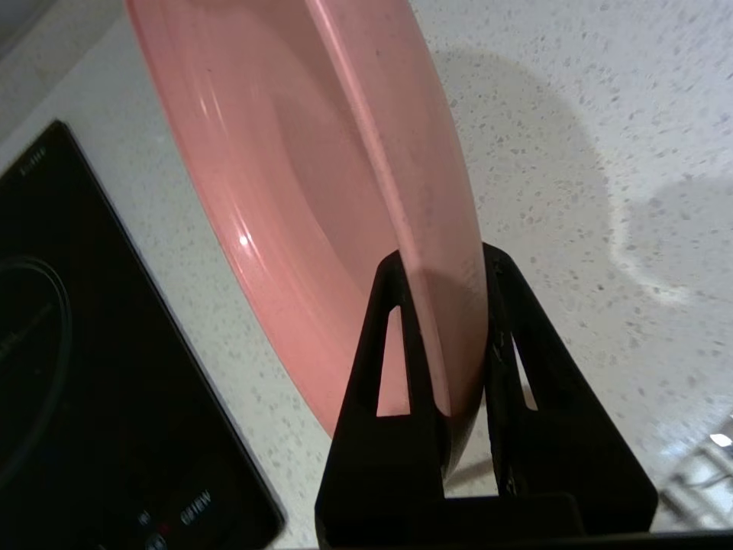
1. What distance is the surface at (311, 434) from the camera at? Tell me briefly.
The camera is 26.6 cm from the surface at (311, 434).
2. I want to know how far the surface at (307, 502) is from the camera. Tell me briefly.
It's 25.8 cm away.
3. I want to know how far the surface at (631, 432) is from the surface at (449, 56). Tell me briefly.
I'd say 23.3 cm.
